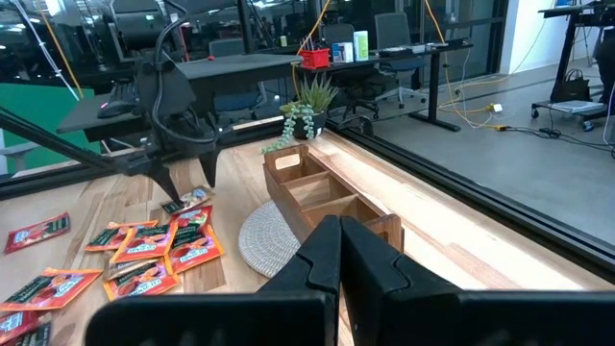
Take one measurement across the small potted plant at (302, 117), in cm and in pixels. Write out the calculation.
True size ≈ 10.7 cm
Endpoints: (280, 109), (323, 126)
Size in the image = √((323 - 280)² + (126 - 109)²) = 46 px
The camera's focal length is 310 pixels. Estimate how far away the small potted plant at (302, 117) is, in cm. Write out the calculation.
Distance from the camera = focal length · true size / size in the image = 310 · 10.7 / 46 = 72.1 cm
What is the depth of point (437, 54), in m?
2.882
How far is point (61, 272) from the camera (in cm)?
37.5
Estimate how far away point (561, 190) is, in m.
1.943
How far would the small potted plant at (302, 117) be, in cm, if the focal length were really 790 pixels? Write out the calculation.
Distance from the camera = focal length · true size / size in the image = 790 · 10.7 / 46 = 183.8 cm
